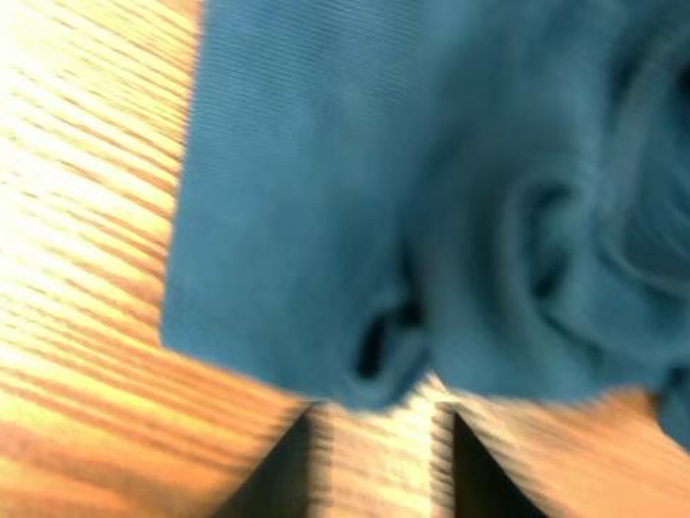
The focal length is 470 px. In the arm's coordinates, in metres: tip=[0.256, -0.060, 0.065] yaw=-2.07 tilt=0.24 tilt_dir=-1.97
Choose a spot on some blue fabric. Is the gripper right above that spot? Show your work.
Blue fabric: pixel (513, 187)
Spot straight below the gripper: (329, 262)
Offset right in the image: about 0.065 m
Offset up in the image: about 0.025 m
Image right, in the arm's axes = (cos(yaw), sin(yaw)) = (cos(-2.07), sin(-2.07)) = (-0.479, -0.878)
Image up, in the arm's axes = (-sin(yaw), cos(yaw)) = (0.878, -0.479)
Move = offset right * image right + offset up * image up = 0.065 * (-0.479, -0.878) + 0.025 * (0.878, -0.479) = (-0.009, -0.069) m
Goal = tip + move = (0.256, -0.060) + (-0.009, -0.069) = (0.247, -0.129) m
Length of the move = sqrt((-0.009)^2 + (-0.069)^2) = 0.070 m
Lined up (within 0.02 m)? 0.070 >= 0.02, so no
